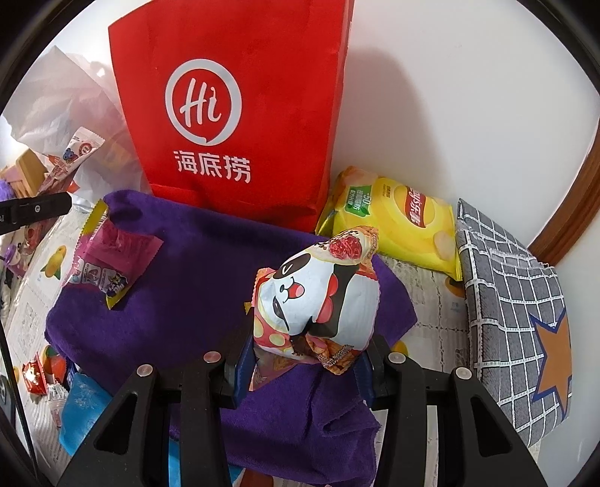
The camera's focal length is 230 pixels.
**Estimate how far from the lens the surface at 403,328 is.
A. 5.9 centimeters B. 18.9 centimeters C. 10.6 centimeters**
B

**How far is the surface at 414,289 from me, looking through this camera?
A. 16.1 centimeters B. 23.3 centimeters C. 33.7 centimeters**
B

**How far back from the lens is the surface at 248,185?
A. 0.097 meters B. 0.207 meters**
B

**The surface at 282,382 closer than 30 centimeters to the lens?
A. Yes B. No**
A

